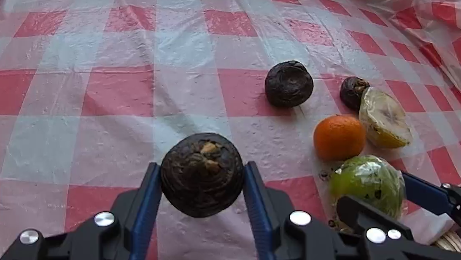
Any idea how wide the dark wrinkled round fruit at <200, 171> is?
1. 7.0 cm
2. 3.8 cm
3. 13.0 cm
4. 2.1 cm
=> 2
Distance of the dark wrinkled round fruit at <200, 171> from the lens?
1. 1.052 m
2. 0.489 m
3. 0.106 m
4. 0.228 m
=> 3
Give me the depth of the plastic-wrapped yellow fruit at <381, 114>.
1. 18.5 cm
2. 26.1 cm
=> 1
